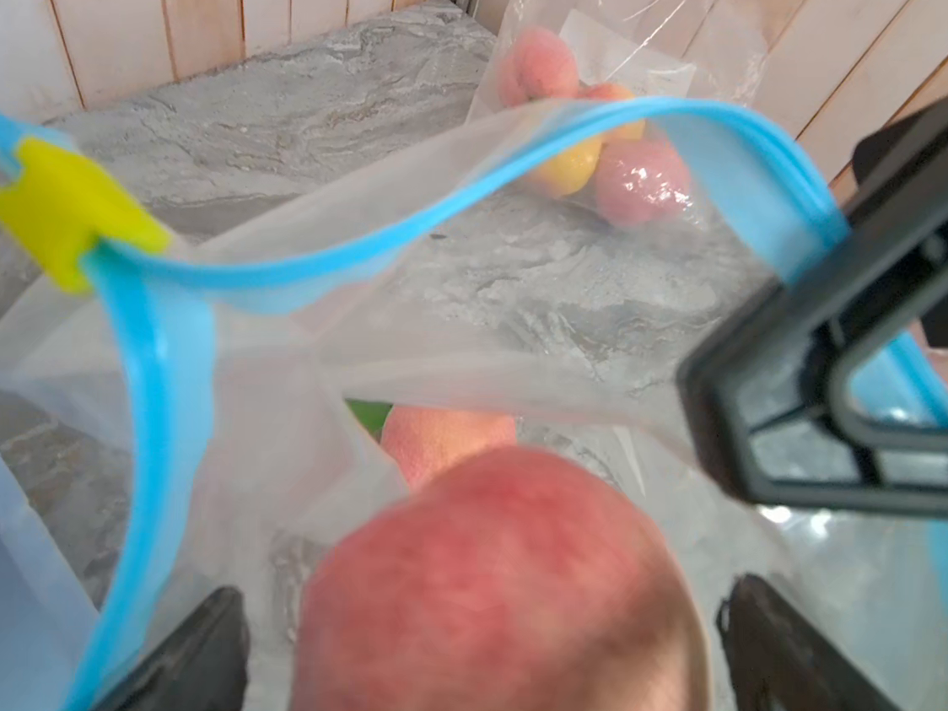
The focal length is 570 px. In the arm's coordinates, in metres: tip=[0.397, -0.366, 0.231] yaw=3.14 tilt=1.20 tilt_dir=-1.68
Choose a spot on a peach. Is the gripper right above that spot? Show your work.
Peach: pixel (500, 640)
Where the gripper would land: (489, 602)
Gap right in the image: about -0.002 m
Gap up in the image: about -0.007 m
Image right, in the arm's axes = (cos(yaw), sin(yaw)) = (cos(3.14), sin(3.14)) = (-1.000, 0.002)
Image up, in the arm's axes = (-sin(yaw), cos(yaw)) = (-0.002, -1.000)
Move = gap right * image right + gap up * image up = -0.002 * (-1.000, 0.002) + (-0.007) * (-0.002, -1.000) = (0.002, 0.007) m
New position = tip + move = (0.397, -0.366) + (0.002, 0.007) = (0.399, -0.359) m
Length of the move = sqrt(0.002^2 + 0.007^2) = 0.007 m
Lined up (within 0.02 m)? 0.007 < 0.02, so yes
